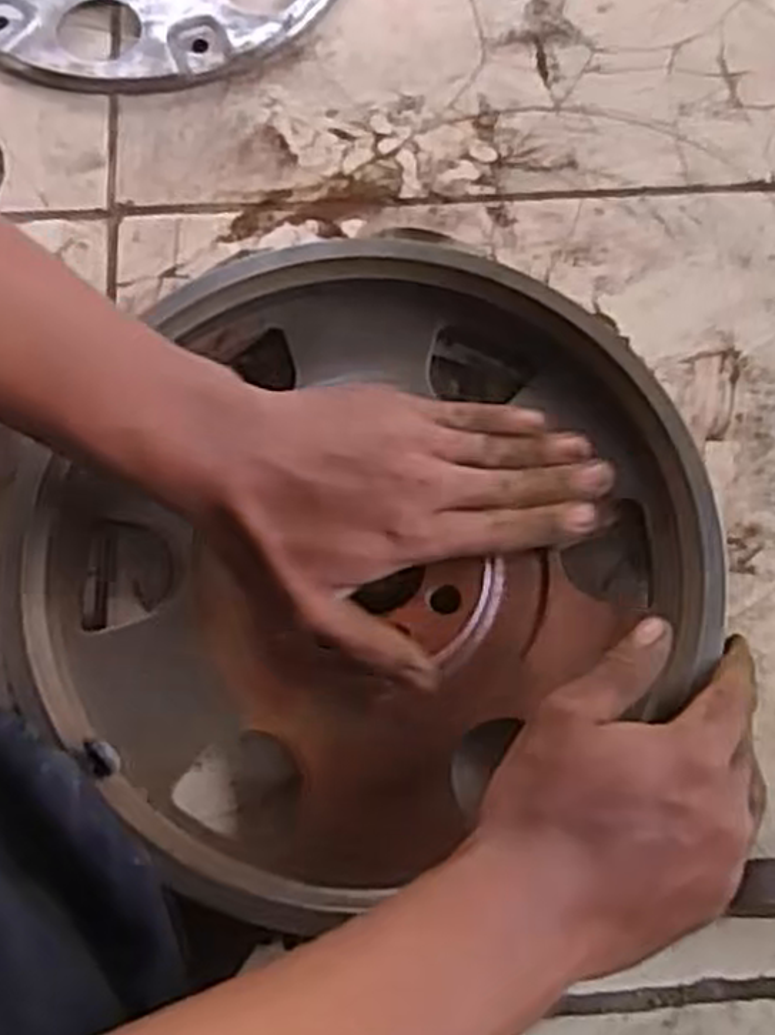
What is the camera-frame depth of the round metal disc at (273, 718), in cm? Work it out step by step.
Edges: (53, 737), (644, 361)
Physical size across the line of sight ≈ 32.2 cm
Apparent size = √((644 - 53)² + (737 - 361)²) = 700 px
Focal length ≈ 1050 px
Distance = focal length · physical size / apparent size = 1050 · 32.2 / 700 = 48.3 cm
